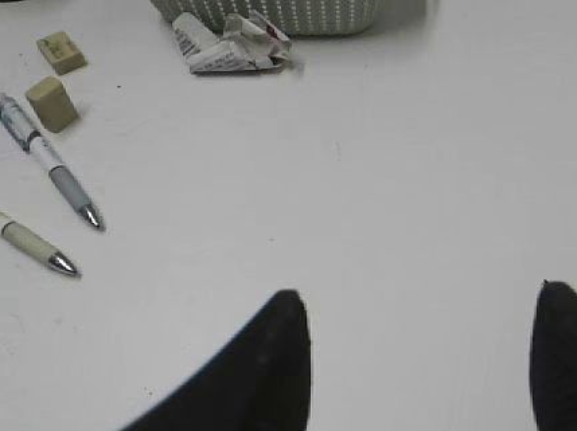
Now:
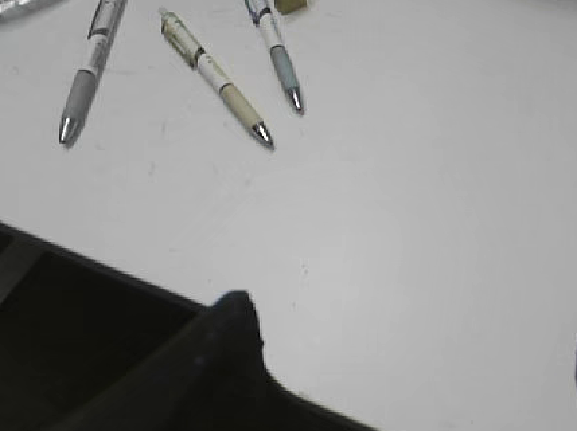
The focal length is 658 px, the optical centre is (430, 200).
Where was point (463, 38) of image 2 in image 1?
[257, 108]
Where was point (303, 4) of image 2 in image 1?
[75, 117]
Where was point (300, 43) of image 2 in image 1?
[82, 157]
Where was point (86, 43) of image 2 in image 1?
out of view
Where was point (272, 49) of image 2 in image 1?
[51, 172]
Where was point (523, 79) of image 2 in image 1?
[329, 132]
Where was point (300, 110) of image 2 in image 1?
[99, 227]
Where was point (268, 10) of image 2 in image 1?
[36, 133]
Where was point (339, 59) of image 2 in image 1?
[131, 163]
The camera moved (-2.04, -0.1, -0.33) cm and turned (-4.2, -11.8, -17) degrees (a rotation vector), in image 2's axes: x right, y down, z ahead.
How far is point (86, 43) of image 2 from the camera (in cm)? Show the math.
Same point in image 1: out of view, so can't triangulate
Depth by eye: about 45.8 cm
